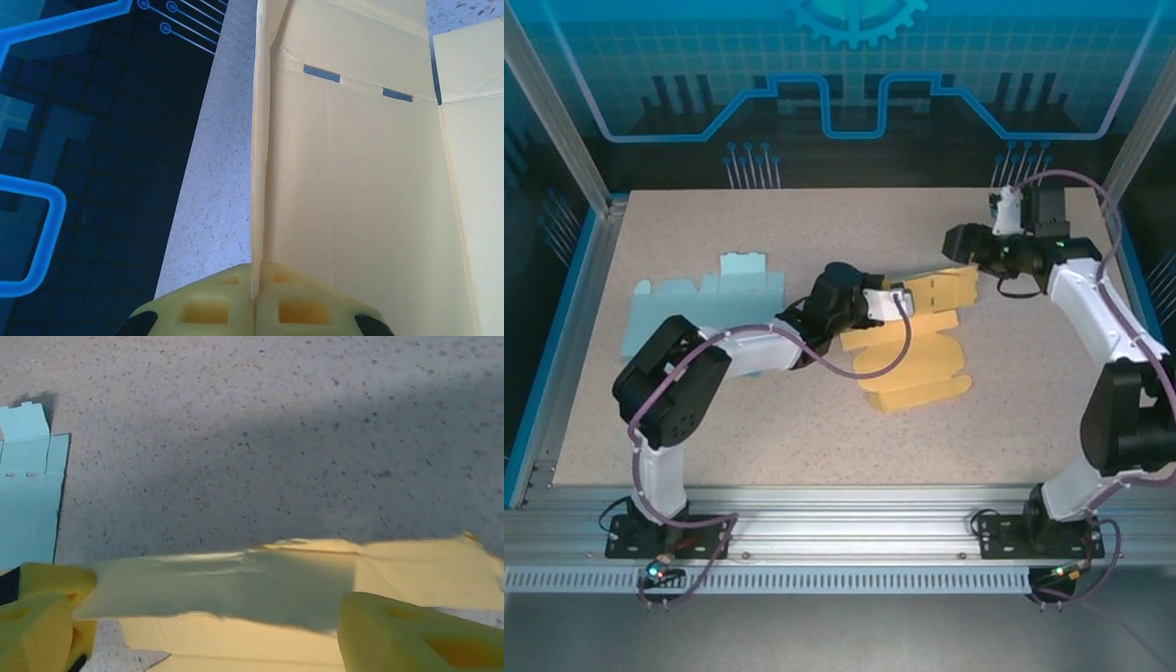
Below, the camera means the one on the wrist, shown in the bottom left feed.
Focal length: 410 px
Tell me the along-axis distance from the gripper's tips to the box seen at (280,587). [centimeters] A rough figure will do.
5
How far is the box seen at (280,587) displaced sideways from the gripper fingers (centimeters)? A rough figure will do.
right by 3
